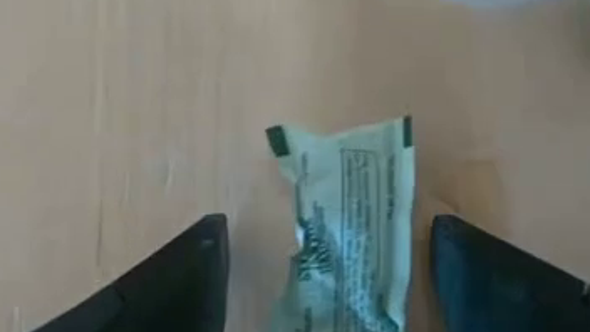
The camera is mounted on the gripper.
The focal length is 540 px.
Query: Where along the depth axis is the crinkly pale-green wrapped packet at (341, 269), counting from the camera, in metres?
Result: Looks like 0.101 m.
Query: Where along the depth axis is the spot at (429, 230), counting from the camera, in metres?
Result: Looks like 0.110 m.
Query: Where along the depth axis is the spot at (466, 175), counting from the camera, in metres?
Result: Looks like 0.113 m.
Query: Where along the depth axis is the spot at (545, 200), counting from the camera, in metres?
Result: Looks like 0.112 m.
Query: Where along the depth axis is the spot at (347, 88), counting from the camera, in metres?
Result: Looks like 0.118 m.
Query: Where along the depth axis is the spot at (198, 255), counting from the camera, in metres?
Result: Looks like 0.086 m.
